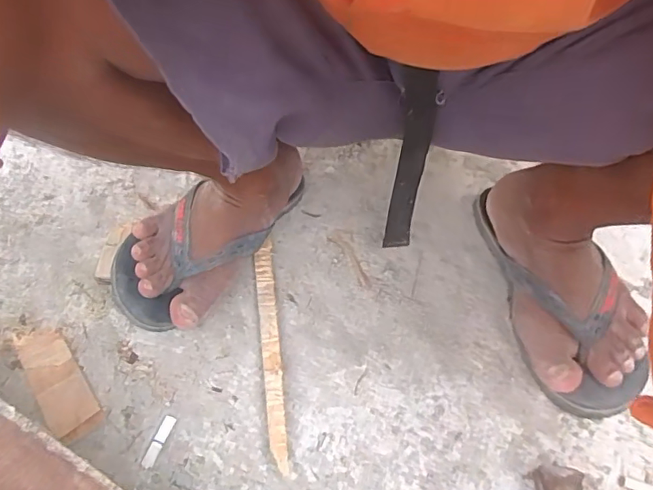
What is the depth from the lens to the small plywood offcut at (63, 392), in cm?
44.0
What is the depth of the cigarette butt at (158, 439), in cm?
41.1
